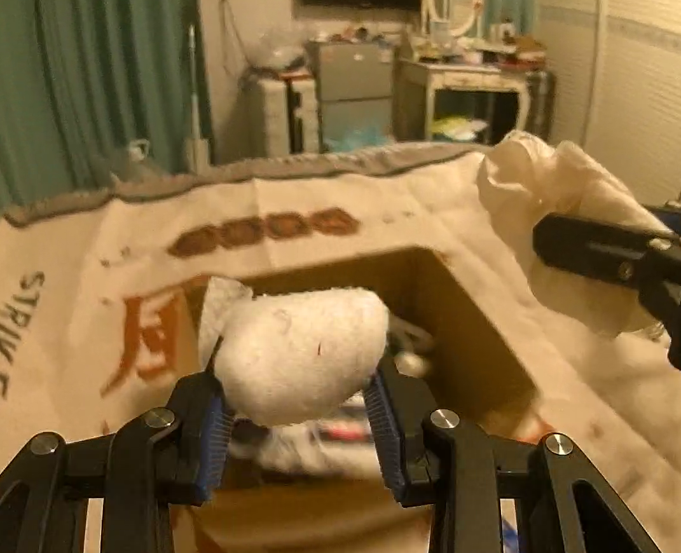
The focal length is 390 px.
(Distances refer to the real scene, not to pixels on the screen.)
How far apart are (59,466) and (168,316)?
0.363m

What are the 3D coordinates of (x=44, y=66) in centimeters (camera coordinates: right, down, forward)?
(-152.8, -108.6, 139.6)

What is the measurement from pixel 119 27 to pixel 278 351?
224.8 centimetres

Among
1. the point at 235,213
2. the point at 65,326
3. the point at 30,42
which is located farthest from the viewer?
the point at 30,42

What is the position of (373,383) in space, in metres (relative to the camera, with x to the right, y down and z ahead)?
(0.009, 0.030, 0.106)

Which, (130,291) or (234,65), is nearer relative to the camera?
(130,291)

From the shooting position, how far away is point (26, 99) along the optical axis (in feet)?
4.132

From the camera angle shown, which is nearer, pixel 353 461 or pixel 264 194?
pixel 353 461

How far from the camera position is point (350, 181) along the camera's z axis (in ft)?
2.097

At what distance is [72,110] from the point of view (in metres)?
1.628

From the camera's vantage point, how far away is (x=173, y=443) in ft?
0.239

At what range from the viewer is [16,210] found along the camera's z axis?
1.726 feet

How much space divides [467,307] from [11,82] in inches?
75.72

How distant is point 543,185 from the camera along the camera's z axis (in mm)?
121

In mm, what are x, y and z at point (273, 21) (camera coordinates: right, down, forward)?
(-327, -1352, 1752)

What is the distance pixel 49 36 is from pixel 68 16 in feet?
0.489

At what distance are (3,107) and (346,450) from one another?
179.1 cm

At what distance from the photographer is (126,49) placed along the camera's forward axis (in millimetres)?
1607

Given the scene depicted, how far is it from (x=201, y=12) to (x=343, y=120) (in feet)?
3.180

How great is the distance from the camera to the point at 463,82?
6.117 ft

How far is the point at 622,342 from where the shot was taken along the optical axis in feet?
1.060

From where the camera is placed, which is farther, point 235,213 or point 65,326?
point 235,213

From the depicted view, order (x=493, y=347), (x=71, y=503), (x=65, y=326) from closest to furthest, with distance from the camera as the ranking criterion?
(x=71, y=503), (x=493, y=347), (x=65, y=326)
